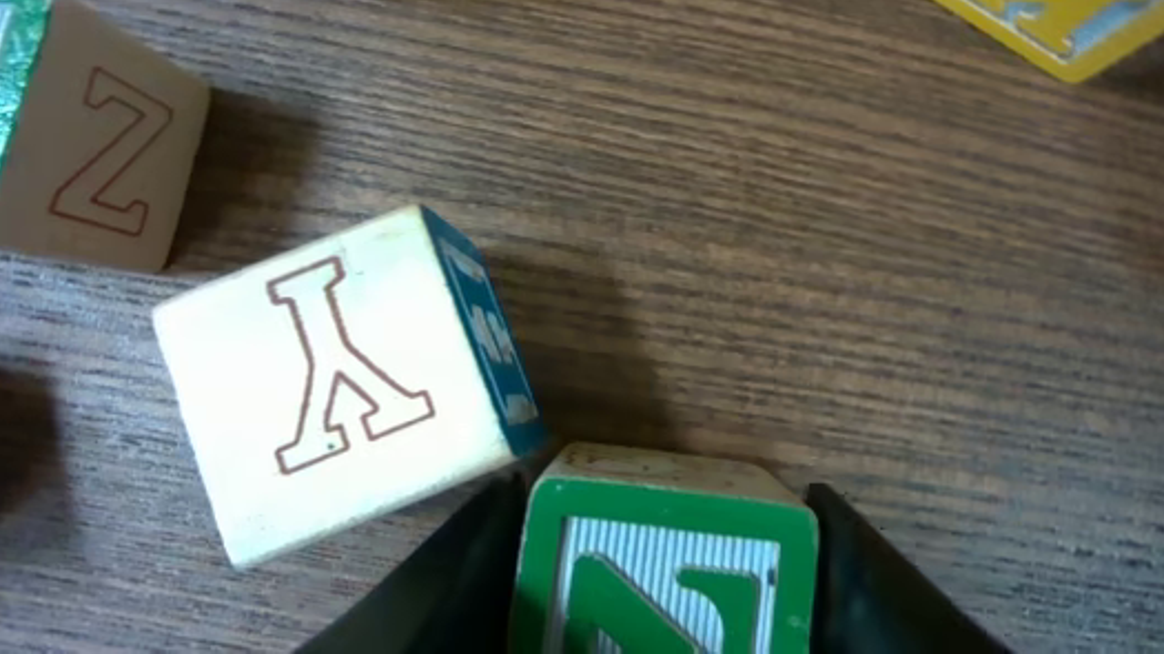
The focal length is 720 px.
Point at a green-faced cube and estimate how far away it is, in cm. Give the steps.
Position in the image: (670, 550)
Edges: (522, 548), (817, 548)
Apparent size = 817 − 522 = 295 px
Actual size ≈ 3.0 cm
Distance from the camera = focal length × actual size ÷ apparent size = 720 × 3.0 ÷ 295 = 7.3 cm
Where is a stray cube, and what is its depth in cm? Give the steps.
Position in the image: (340, 351)
Edges: (294, 252), (394, 508)
Apparent size = √((394 − 294)² + (508 − 252)²) = 275 px
Actual size ≈ 2.9 cm
Distance from the camera = focal length × actual size ÷ apparent size = 720 × 2.9 ÷ 275 = 7.6 cm
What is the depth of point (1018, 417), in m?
0.11
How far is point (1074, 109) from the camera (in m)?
0.11
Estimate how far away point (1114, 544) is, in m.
0.10
